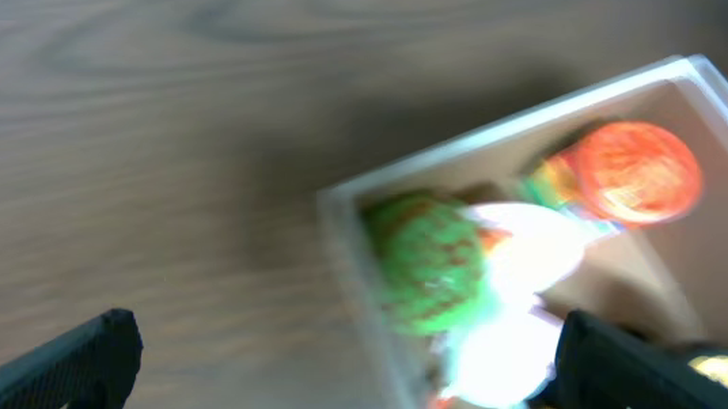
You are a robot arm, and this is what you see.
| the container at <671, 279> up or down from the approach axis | down |
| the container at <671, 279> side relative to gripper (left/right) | right |
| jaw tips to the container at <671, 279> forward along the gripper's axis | 0.138m |
